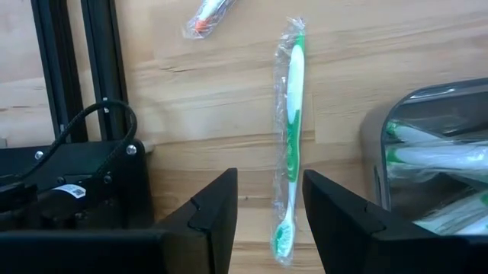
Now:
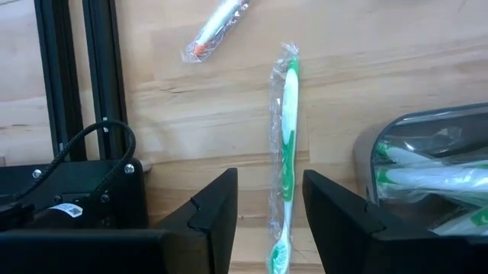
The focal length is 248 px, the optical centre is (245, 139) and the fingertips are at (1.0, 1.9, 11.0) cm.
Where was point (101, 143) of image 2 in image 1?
[101, 123]
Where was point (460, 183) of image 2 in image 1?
[473, 162]
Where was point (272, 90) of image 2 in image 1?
[277, 68]
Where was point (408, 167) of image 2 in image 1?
[417, 146]
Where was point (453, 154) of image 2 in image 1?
[463, 133]
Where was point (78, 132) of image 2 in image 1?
[79, 113]
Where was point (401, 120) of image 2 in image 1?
[412, 97]
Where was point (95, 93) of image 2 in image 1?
[94, 72]
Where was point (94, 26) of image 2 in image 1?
[90, 2]
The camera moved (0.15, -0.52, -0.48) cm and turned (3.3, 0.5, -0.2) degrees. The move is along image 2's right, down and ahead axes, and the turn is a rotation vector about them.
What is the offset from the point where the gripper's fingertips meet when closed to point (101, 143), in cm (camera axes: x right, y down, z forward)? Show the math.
Same point in image 1: (101, 123)
Lens distortion: small
Corrected for the turn = (101, 123) rotated by (-3.3, -0.5, 0.2) degrees = (98, 137)
Parallax in y = 137 − 143 = -6 px, too small to triangulate
Depth ≈ 23.2 cm
Right of the camera ≈ -13.7 cm
Down from the camera ≈ 0.4 cm
From the fingertips = (right, down, depth) − fingertips = (-13.7, 0.4, 23.2) − (1.0, 1.9, 11.0) = (-14.7, -1.5, 12.2) cm
Between the fingers? no
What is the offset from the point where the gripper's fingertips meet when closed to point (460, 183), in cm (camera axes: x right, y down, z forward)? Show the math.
Same point in image 1: (473, 162)
Lens distortion: small, but the shift is too small to rely on once the turn is undone
Depth ≈ 16.3 cm
Right of the camera ≈ 14.4 cm
Down from the camera ≈ 3.0 cm
From the fingertips = (right, down, depth) − fingertips = (14.4, 3.0, 16.3) − (1.0, 1.9, 11.0) = (13.4, 1.1, 5.3) cm
Between the fingers? no
